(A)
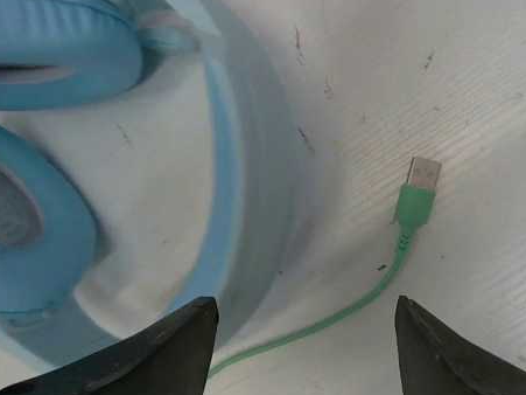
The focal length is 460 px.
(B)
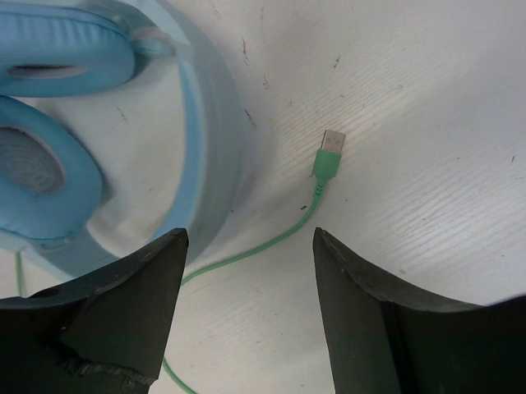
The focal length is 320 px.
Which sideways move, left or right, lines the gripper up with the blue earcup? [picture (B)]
Left
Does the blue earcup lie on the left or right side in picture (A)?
Left
